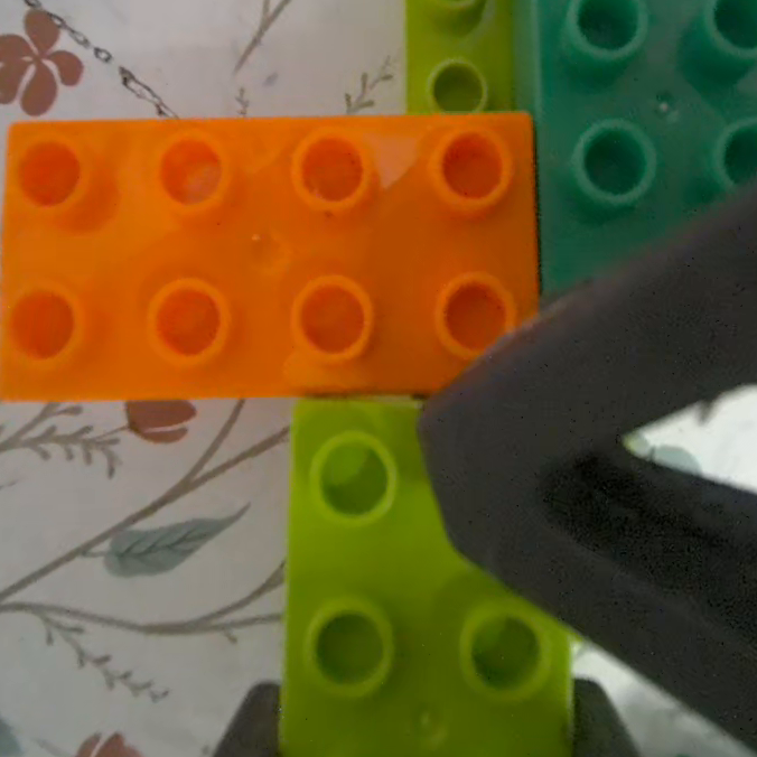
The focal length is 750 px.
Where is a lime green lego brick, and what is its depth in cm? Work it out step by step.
Location: (422, 713)
Opposite edges: (282, 687), (570, 687)
Span in the image = 570 - 282 = 288 px
Actual span ≈ 2.9 cm
Distance = focal length * actual span / span in the image = 750 * 2.9 / 288 = 7.6 cm
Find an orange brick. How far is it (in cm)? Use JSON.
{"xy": [325, 280], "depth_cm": 7.8}
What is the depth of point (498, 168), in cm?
8.2
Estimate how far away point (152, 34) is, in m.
0.128
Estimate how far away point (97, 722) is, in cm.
11.4
